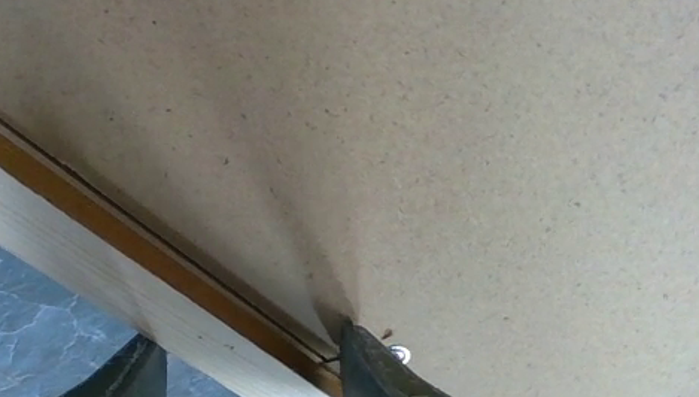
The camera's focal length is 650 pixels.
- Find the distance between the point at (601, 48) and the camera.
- 12.4cm.
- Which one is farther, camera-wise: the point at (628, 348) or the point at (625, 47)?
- The point at (628, 348).
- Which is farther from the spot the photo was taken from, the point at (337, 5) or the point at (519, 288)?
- The point at (519, 288).
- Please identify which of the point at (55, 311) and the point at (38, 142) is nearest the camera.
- The point at (38, 142).
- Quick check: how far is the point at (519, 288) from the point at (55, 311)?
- 11.2cm.
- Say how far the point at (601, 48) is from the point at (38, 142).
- 10.5cm.
